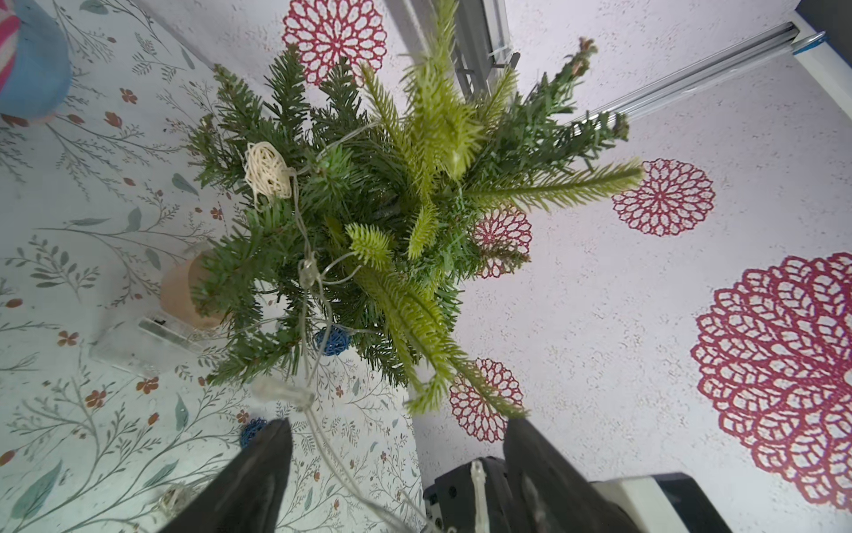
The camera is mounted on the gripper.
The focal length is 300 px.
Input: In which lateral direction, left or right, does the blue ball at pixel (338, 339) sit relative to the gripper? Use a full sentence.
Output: The side of the gripper that the blue ball at pixel (338, 339) is on is the left.
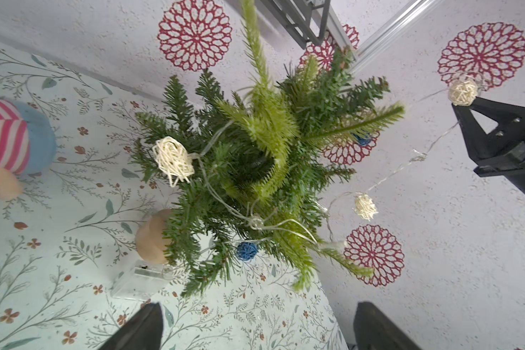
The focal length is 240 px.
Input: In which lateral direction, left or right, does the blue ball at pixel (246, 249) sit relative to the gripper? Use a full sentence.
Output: The side of the gripper that the blue ball at pixel (246, 249) is on is the left.
